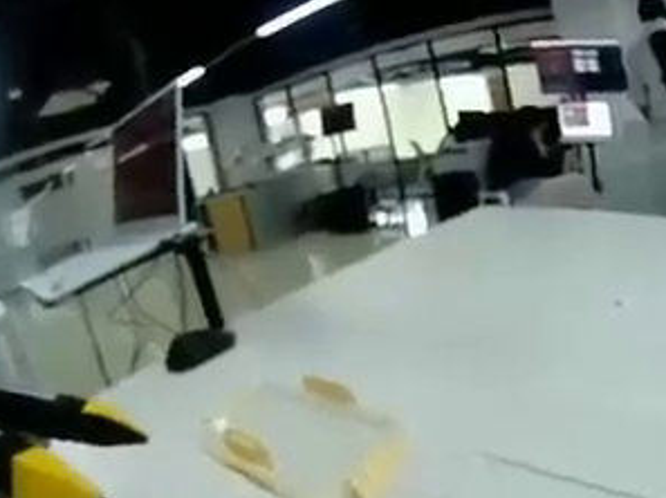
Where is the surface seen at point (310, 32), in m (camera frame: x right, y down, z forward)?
(-0.228, -2.704, 5.428)

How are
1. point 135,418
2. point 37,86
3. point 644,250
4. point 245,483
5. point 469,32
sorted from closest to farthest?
1. point 245,483
2. point 135,418
3. point 644,250
4. point 37,86
5. point 469,32

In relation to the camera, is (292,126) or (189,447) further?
(292,126)

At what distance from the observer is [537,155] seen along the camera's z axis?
2.766 metres

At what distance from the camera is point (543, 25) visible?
4.756 metres

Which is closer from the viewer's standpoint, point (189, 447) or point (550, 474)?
point (550, 474)

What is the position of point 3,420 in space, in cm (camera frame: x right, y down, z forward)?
(-21.6, 9.9, 24.0)

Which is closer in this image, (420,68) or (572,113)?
(572,113)

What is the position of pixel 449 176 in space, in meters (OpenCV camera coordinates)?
(0.958, -0.635, 3.859)

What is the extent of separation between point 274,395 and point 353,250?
384.0 centimetres

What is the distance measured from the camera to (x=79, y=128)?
4788 mm

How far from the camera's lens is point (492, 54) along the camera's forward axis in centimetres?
505.7

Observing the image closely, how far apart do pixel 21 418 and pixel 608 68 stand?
3560mm

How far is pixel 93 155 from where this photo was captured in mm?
4877

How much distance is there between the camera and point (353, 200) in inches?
199.86

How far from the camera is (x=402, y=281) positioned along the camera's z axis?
74.6 cm

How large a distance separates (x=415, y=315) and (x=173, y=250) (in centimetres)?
38.3

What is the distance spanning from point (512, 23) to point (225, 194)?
387.9cm

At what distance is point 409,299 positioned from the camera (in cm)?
66.0

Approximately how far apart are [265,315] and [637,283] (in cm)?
55.3

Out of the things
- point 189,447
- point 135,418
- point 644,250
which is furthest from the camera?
point 644,250

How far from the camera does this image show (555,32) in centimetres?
471.0

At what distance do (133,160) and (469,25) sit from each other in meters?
5.245
